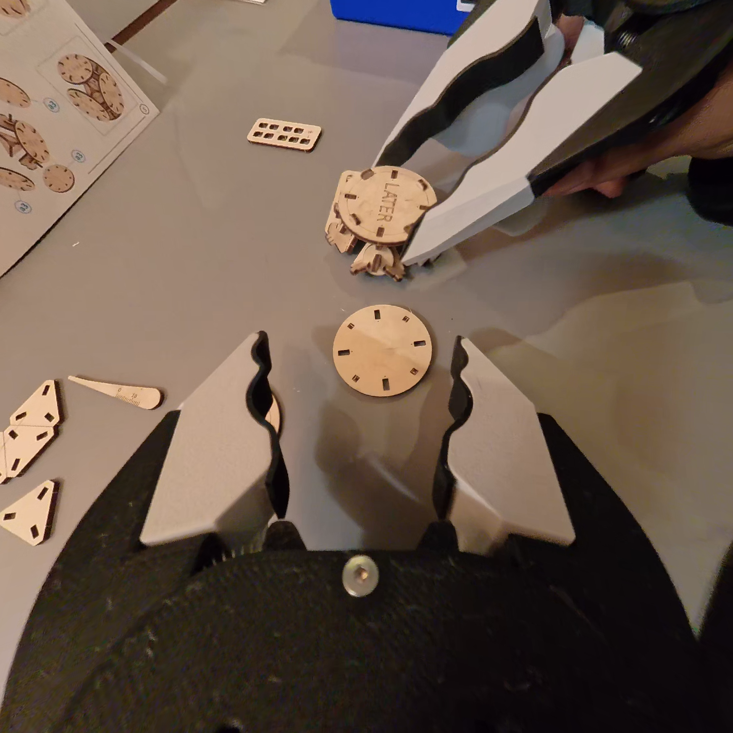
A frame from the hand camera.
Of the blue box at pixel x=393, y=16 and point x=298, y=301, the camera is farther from the blue box at pixel x=393, y=16.
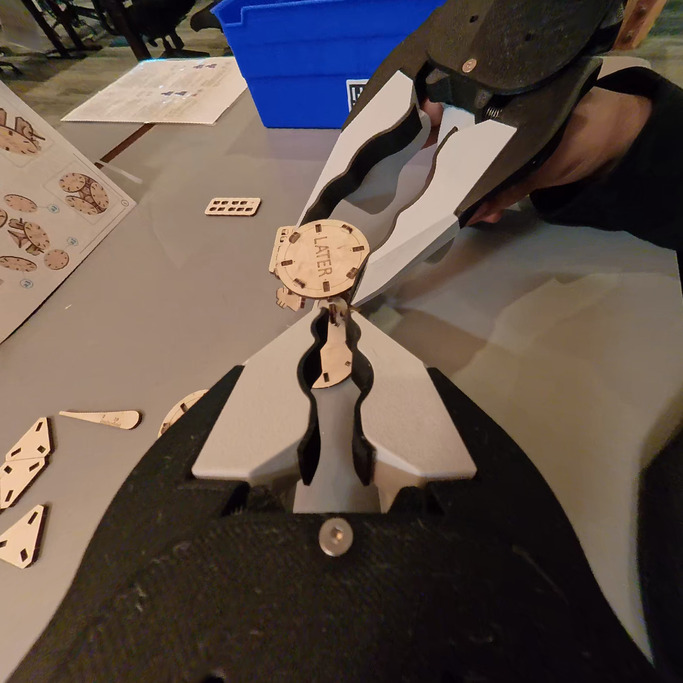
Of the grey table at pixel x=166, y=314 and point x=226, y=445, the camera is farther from the grey table at pixel x=166, y=314.
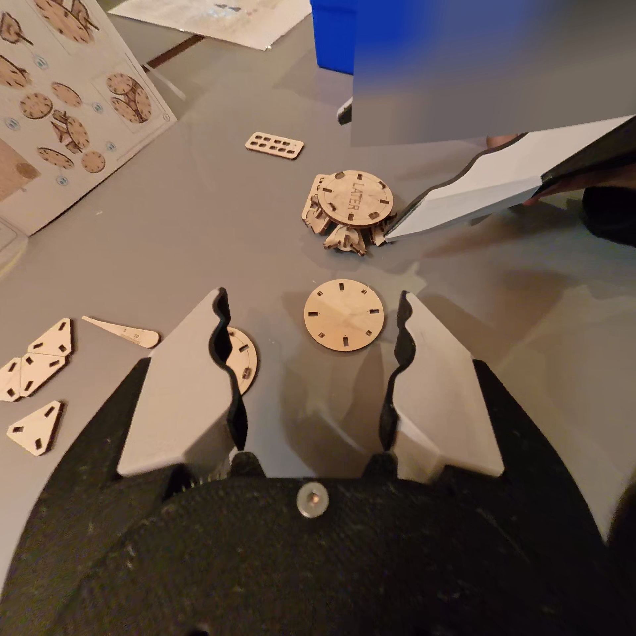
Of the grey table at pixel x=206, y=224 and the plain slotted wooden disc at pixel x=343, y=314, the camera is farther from the grey table.
